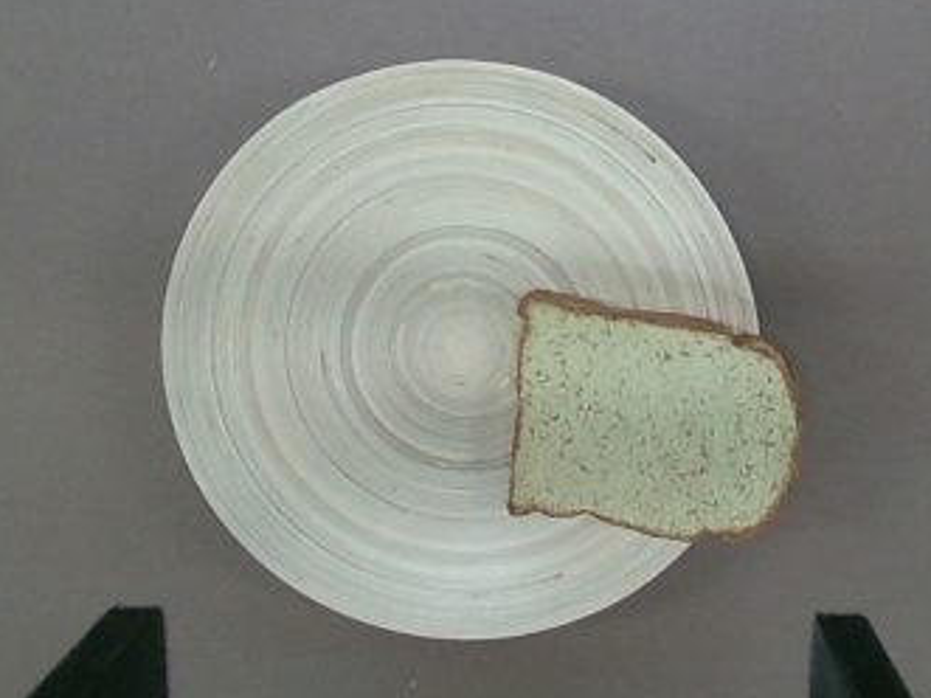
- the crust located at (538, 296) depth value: 0.549 m
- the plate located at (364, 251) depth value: 0.557 m
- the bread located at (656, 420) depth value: 0.532 m
